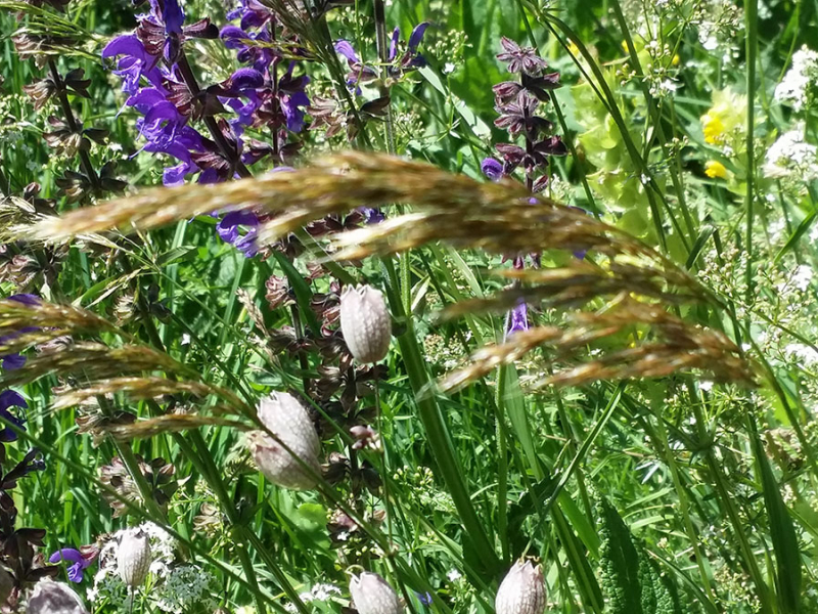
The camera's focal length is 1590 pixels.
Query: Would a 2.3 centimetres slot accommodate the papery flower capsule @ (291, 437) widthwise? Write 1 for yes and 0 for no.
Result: 1
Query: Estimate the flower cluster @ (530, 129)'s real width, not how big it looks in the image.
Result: 1.4 centimetres
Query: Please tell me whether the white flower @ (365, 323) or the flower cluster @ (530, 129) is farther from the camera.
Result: The flower cluster
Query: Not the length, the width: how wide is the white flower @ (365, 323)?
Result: 0.8 centimetres
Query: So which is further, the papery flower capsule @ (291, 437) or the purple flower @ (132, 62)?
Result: The purple flower
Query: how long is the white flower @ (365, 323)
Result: 1.3 centimetres
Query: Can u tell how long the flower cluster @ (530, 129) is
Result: 5.9 centimetres
